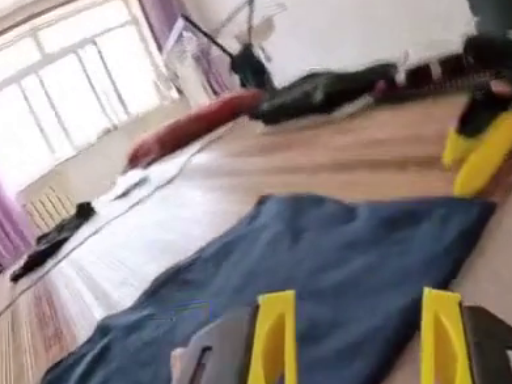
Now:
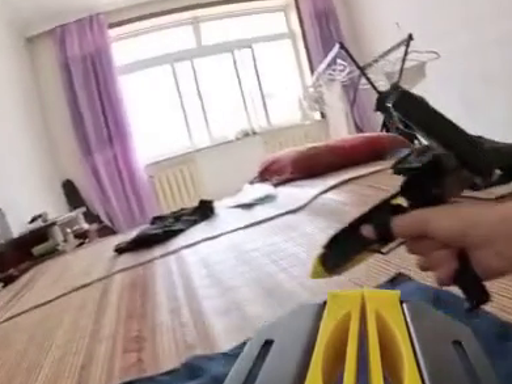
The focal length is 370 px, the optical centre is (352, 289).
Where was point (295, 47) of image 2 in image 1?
[139, 31]
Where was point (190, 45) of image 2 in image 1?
[34, 58]
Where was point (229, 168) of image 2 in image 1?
[98, 168]
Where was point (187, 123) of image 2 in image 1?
[47, 139]
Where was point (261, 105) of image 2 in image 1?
[116, 98]
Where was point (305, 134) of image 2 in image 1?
[165, 113]
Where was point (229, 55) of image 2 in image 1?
[74, 56]
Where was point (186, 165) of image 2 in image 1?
[55, 181]
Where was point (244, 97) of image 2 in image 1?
[97, 95]
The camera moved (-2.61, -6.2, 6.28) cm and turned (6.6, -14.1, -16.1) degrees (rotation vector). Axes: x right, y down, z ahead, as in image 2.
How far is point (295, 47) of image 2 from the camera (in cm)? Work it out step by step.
Same point in image 1: (139, 31)
Lens distortion: too large to triangulate
Depth by eye ≈ 450.0 cm
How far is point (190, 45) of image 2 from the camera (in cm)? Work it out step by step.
Same point in image 1: (34, 58)
Lens distortion: too large to triangulate
Depth by eye ≈ 387.4 cm
